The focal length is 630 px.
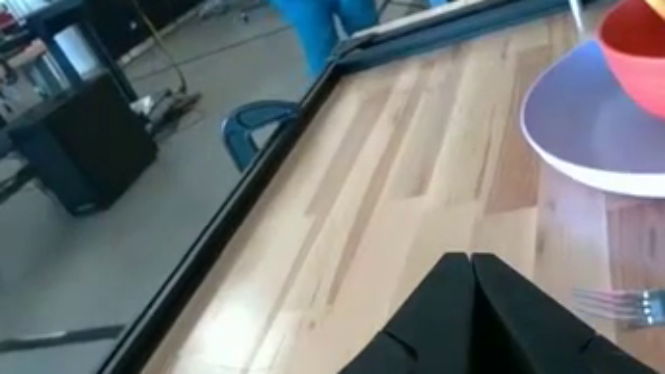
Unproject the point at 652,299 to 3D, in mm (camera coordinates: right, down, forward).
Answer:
(163, 58, 298)

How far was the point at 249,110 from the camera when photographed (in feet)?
2.414

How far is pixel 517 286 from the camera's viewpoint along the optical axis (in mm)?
88

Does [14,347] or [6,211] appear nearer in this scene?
[14,347]

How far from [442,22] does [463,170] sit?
0.368 meters

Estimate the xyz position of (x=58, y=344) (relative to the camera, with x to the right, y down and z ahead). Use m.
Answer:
(-0.923, 0.537, 2.291)

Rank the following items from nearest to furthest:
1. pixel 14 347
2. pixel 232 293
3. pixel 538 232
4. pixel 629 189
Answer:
pixel 629 189 → pixel 538 232 → pixel 232 293 → pixel 14 347

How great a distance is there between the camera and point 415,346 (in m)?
0.070

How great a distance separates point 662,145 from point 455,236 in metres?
0.154

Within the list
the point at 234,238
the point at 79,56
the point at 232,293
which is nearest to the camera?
the point at 232,293

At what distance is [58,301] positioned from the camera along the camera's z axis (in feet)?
8.455

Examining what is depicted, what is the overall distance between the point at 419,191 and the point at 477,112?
123 millimetres

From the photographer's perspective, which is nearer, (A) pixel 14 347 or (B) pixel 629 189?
(B) pixel 629 189

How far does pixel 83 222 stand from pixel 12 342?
0.860 metres

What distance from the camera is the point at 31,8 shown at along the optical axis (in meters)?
3.923

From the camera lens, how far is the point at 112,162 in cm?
336.1

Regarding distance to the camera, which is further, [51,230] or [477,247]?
[51,230]

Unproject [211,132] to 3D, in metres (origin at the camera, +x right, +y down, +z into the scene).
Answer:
(-0.647, -0.303, 3.543)

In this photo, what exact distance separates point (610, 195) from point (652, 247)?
0.061 metres

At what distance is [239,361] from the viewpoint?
41.8 cm

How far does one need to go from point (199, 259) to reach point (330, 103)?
299 millimetres

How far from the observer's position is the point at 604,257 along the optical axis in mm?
341

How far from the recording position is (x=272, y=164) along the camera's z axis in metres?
0.665
